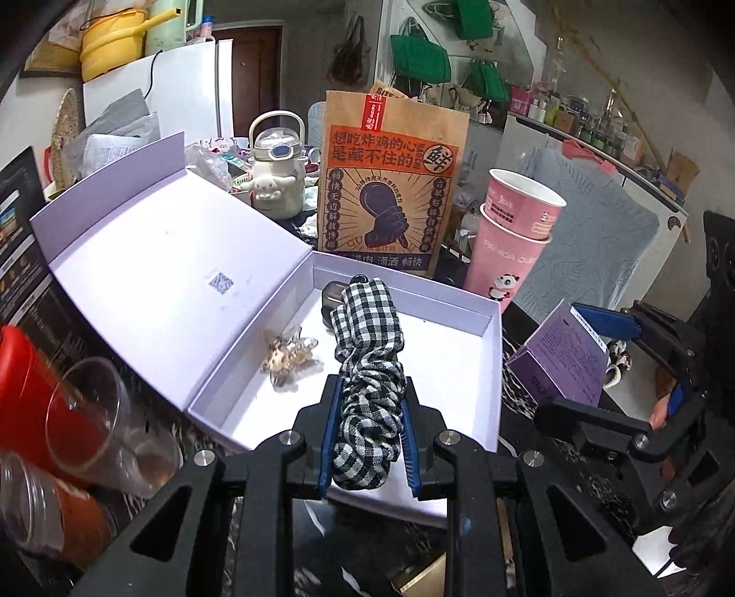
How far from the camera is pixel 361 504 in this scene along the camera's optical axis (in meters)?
0.172

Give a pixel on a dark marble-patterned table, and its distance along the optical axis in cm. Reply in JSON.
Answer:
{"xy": [325, 548], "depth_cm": 15.5}

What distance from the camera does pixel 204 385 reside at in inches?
7.24

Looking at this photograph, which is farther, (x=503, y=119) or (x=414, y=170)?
(x=503, y=119)

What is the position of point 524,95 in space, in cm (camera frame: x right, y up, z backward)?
(91.9, 125.2, -108.0)

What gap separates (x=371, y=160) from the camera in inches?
10.17

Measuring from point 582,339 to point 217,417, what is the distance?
0.272 metres

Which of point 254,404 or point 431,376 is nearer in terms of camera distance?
point 254,404

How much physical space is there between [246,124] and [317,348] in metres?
3.783

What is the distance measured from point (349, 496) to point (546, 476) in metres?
0.144

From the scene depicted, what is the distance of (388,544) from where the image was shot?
0.161 meters

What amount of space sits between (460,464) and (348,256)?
29.3 centimetres

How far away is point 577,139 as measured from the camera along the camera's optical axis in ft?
3.098

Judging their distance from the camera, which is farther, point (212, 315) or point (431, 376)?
point (431, 376)

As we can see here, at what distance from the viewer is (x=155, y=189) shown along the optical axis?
244mm

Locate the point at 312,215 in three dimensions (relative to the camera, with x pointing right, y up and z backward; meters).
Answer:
(-0.099, 0.175, -0.490)

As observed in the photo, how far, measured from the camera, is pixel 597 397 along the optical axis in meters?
0.096

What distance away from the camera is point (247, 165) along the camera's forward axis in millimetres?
589
